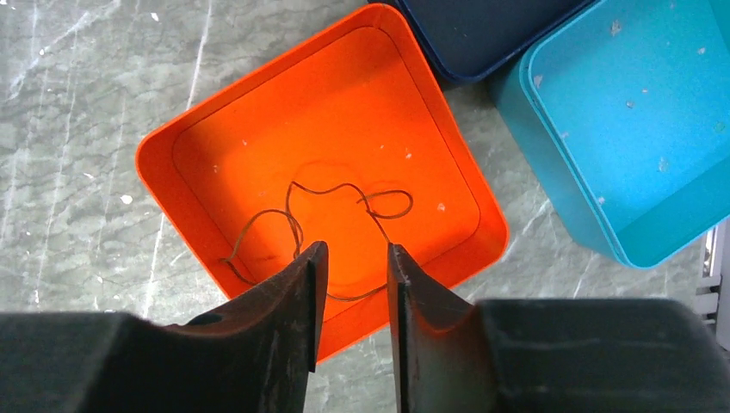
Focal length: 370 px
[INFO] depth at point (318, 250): 132 mm
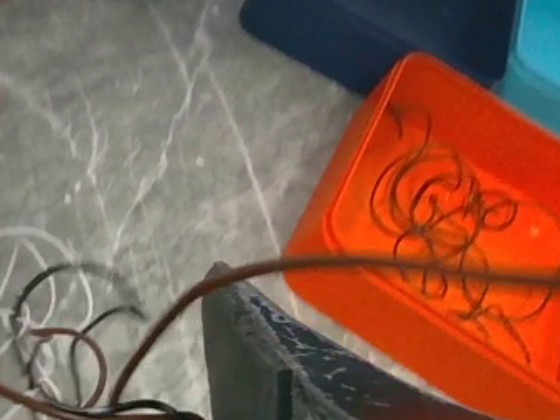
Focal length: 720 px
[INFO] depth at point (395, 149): 534 mm
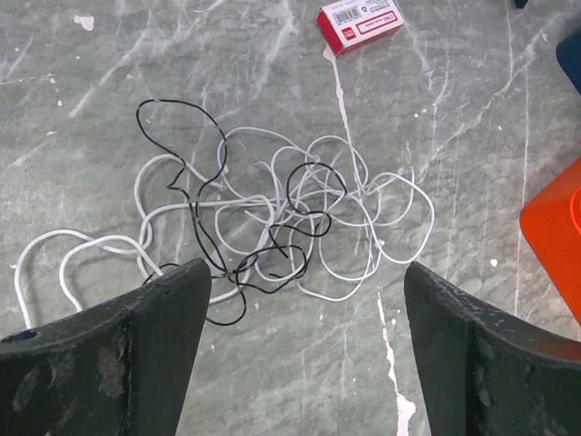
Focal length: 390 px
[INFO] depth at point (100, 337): 79 mm
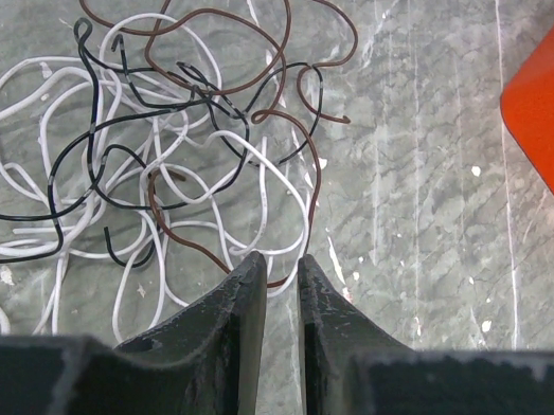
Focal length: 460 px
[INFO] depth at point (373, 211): 244 mm
